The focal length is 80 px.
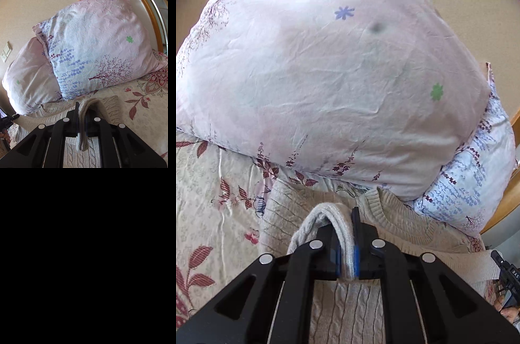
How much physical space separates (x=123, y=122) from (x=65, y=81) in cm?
22.8

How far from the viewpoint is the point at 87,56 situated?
8.84 inches

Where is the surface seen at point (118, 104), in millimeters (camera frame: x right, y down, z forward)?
(87, 51, 184)

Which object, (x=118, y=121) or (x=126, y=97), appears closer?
(x=118, y=121)

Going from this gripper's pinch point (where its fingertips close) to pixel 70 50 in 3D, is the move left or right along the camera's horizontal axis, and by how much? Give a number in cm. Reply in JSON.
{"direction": "left", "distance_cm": 4.1}

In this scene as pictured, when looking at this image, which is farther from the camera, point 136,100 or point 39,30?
point 39,30

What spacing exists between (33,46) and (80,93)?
28.8 centimetres

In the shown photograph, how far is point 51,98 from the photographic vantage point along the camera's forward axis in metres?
0.341

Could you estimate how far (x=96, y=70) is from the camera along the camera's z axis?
0.227 m

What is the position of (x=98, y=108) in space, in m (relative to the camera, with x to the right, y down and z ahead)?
(0.023, 0.039, 0.124)

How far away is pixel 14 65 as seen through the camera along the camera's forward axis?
0.278 m

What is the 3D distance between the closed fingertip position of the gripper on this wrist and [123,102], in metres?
0.129

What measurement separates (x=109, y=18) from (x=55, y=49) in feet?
0.726

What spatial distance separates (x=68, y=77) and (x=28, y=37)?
0.352 metres

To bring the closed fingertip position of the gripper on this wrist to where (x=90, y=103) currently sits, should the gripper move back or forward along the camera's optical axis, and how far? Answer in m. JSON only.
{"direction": "back", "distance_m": 0.023}

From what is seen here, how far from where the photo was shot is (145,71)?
195 millimetres

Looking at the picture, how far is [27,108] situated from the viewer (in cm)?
36.6

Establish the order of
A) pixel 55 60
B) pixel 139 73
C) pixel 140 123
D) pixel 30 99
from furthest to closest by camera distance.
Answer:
pixel 30 99 > pixel 55 60 > pixel 139 73 > pixel 140 123

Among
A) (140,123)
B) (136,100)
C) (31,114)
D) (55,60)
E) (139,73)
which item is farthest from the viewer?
(31,114)

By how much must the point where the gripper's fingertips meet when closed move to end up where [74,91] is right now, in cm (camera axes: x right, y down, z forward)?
(-3.1, -1.1, 15.1)

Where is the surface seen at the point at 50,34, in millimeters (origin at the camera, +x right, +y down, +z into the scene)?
(-134, -201, 257)

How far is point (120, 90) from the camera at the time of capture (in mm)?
234

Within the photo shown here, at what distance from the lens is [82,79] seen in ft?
0.831

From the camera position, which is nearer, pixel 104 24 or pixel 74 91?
pixel 104 24

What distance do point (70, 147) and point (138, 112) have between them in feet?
0.602

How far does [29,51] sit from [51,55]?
114mm

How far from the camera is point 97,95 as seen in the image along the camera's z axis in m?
0.269
